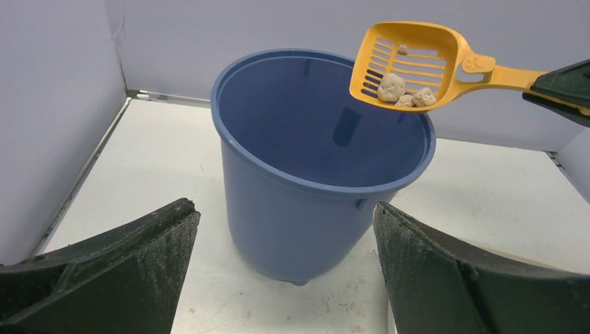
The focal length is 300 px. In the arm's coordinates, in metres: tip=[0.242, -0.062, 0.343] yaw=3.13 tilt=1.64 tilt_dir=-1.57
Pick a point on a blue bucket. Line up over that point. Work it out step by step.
Blue bucket: at (316, 160)
Spot straight below the gripper: below the picture
Error right in the picture ≈ 0.085 m
Error up in the picture ≈ 0.284 m
Picture right, in the arm's axes = (cos(yaw), sin(yaw)) = (cos(3.13), sin(3.13)) = (-1.000, 0.012)
Picture up, in the arm's axes = (-sin(yaw), cos(yaw)) = (-0.012, -1.000)
Move = error right × picture right + error up × picture up = 0.085 × (-1.000, 0.012) + 0.284 × (-0.012, -1.000) = (-0.088, -0.283) m
Goal = tip + move = (0.242, -0.062) + (-0.088, -0.283) = (0.154, -0.345) m
Distance to move = √((-0.088)² + (-0.283)²) = 0.296 m
Already lined up (within 0.02 m)? 0.296 ≥ 0.02, so no
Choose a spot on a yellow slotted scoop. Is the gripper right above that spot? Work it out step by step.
Yellow slotted scoop: at (410, 64)
Spot straight below the gripper: below the picture
Error right in the picture ≈ 0.140 m
Error up in the picture ≈ 0.230 m
Picture right, in the arm's axes = (cos(yaw), sin(yaw)) = (cos(3.13), sin(3.13)) = (-1.000, 0.012)
Picture up, in the arm's axes = (-sin(yaw), cos(yaw)) = (-0.012, -1.000)
Move = error right × picture right + error up × picture up = 0.140 × (-1.000, 0.012) + 0.230 × (-0.012, -1.000) = (-0.143, -0.228) m
Goal = tip + move = (0.242, -0.062) + (-0.143, -0.228) = (0.099, -0.290) m
Distance to move = √((-0.143)² + (-0.228)²) = 0.269 m
Lined up (within 0.02 m)? 0.269 ≥ 0.02, so no
